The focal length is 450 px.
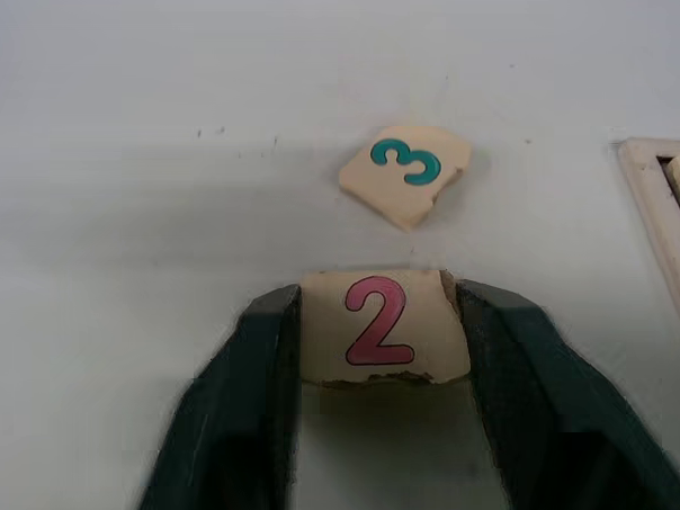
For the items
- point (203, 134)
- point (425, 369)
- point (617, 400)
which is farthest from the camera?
point (203, 134)

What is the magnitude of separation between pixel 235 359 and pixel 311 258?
5.4 centimetres

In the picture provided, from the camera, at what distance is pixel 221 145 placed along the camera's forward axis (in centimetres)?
13.8

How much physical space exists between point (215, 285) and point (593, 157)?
0.395 ft

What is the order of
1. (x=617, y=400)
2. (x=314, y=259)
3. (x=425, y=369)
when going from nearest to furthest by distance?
1. (x=617, y=400)
2. (x=425, y=369)
3. (x=314, y=259)

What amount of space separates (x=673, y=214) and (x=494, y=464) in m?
0.091

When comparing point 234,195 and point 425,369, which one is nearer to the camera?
point 425,369

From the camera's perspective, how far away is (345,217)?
0.125 metres

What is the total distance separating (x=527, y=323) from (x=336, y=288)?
1.64 inches

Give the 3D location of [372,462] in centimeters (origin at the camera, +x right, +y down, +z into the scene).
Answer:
(0.7, 4.3, 9.2)

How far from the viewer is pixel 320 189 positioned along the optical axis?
0.426 ft

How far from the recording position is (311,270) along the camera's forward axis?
0.116 m

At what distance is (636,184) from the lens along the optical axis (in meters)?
0.132

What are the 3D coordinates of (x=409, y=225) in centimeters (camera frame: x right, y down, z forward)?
(1.9, -0.8, 12.3)

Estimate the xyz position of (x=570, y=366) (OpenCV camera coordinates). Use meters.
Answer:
(0.034, 0.016, 0.065)

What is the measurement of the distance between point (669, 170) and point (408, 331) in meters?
0.104

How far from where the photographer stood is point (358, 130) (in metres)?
0.143

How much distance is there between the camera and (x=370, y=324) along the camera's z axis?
9.5 centimetres

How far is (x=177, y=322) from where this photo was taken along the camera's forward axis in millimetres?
106

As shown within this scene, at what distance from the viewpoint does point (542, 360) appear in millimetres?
65

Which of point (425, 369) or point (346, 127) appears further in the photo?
point (346, 127)

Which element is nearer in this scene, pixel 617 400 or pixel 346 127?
pixel 617 400

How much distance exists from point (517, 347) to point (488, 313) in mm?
13
